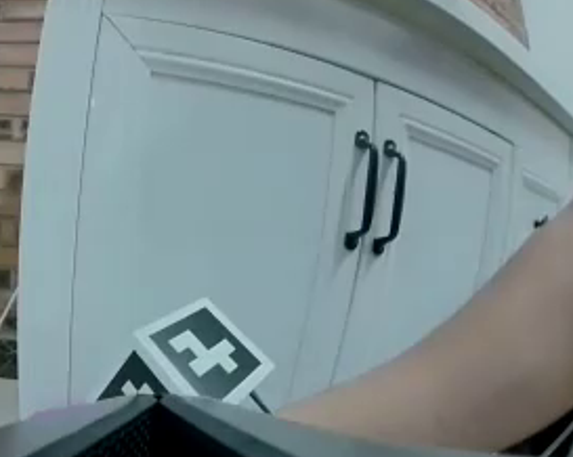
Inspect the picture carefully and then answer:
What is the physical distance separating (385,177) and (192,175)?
0.21 meters

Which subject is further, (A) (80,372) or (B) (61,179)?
(A) (80,372)

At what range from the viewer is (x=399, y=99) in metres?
0.37

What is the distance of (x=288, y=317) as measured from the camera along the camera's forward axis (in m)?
0.33

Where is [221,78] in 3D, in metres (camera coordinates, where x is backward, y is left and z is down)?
(-0.273, 0.051, -0.136)

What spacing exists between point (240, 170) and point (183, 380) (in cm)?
19.6

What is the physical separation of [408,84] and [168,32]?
274mm

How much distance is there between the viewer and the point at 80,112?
0.701ft

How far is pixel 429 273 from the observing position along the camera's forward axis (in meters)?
0.42

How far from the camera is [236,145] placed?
0.941ft

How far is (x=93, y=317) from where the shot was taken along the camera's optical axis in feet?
0.77

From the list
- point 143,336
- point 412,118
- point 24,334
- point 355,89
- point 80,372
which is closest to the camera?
point 143,336

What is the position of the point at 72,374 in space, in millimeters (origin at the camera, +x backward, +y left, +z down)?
(-226, 186, 138)

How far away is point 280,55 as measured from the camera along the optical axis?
29.9cm

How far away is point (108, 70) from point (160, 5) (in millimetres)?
81

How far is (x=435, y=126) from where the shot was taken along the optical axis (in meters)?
0.40

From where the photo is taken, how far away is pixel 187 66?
0.26 m

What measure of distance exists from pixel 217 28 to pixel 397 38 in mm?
221

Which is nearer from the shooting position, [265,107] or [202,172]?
[202,172]

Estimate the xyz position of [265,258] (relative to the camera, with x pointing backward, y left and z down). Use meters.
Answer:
(-0.310, 0.019, 0.029)

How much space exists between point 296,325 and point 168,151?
216 mm

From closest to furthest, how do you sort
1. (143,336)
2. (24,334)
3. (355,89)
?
1. (143,336)
2. (24,334)
3. (355,89)
